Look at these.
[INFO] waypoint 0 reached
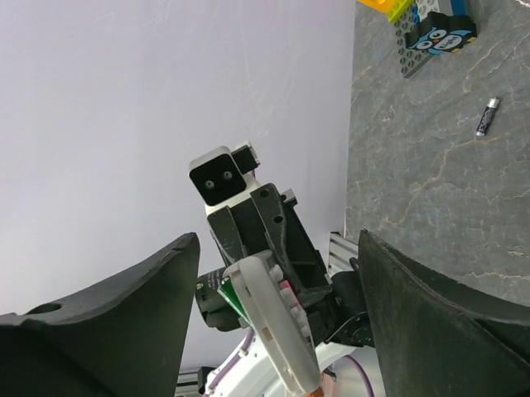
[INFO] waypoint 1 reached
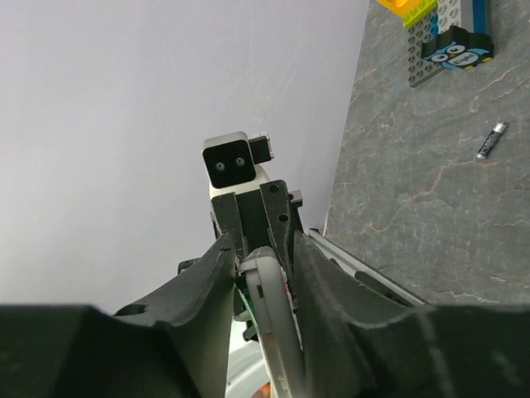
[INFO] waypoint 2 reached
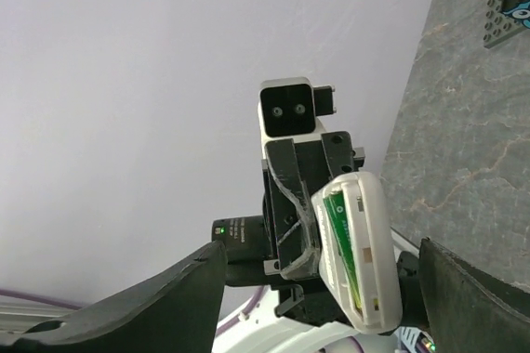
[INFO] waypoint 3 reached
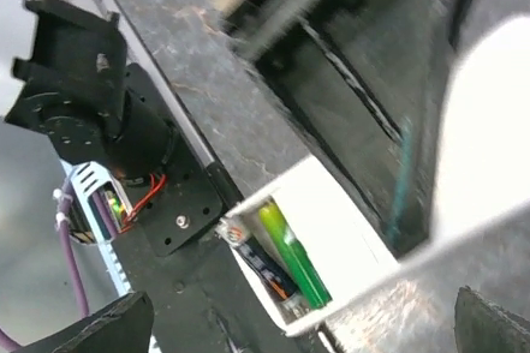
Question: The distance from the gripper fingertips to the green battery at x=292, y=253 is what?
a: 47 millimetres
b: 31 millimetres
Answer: a

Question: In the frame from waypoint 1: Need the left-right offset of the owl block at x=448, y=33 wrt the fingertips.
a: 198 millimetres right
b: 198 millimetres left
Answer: a

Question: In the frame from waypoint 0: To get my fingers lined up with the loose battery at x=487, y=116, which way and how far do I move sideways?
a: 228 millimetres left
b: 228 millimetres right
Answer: b

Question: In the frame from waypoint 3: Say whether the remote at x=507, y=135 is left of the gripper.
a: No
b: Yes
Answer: a

